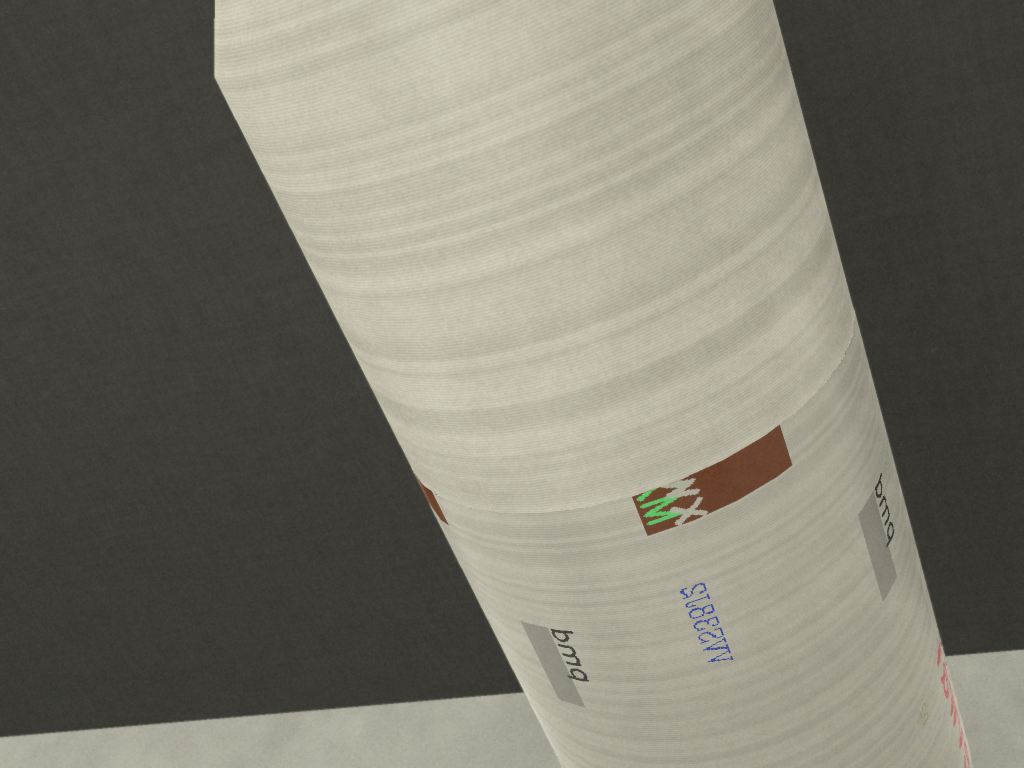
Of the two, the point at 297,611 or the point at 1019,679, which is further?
the point at 297,611

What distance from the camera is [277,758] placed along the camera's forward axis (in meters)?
0.39

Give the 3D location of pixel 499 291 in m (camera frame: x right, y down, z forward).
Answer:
(-0.002, -0.013, 0.155)

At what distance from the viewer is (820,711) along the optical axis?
19.4cm

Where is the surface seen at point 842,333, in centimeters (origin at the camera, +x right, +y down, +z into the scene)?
(5.5, -0.8, 18.2)

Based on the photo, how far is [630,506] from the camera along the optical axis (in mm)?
171

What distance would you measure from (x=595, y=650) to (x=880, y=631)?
5.3 centimetres

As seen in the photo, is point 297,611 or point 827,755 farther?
point 297,611

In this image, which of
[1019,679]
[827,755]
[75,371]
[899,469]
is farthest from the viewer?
[75,371]

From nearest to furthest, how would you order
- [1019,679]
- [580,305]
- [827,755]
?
[580,305], [827,755], [1019,679]

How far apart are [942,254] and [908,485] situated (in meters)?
0.11

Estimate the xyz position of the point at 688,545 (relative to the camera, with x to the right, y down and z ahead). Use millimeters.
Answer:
(28, 26, 175)

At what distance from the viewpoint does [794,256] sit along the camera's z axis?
0.552ft

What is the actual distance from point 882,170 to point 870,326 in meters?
0.06

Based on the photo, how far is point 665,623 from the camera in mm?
182

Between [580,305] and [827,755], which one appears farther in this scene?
[827,755]

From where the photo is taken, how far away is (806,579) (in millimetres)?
183

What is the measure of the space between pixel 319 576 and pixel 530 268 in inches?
17.62

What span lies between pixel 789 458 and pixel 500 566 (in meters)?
0.05

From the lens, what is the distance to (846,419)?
183 mm

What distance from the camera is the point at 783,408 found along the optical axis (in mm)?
172

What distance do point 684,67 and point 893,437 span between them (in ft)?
1.09

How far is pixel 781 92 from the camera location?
6.50 inches
